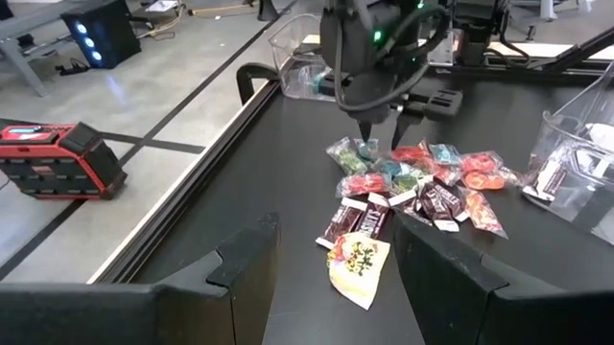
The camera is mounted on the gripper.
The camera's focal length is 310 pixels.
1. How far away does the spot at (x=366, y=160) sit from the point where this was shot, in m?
~0.449 m
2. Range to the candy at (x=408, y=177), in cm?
~40.0 cm
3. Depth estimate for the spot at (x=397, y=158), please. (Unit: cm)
~44.3 cm
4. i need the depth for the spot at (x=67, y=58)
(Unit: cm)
~306.6 cm
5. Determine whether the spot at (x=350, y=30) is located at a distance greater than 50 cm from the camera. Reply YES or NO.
NO
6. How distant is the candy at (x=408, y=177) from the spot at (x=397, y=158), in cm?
~5.0 cm
